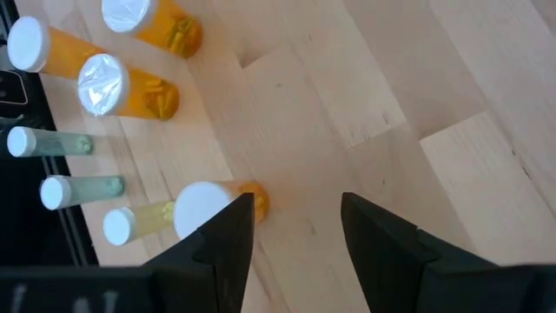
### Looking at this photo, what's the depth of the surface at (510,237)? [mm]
175 millimetres.

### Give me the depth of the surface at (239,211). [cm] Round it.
8 centimetres.

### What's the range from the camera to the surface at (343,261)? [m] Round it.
0.21 metres.

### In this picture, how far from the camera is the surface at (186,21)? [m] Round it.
0.24 metres.

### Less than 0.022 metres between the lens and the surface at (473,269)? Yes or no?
No.

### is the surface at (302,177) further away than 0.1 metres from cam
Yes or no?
Yes.

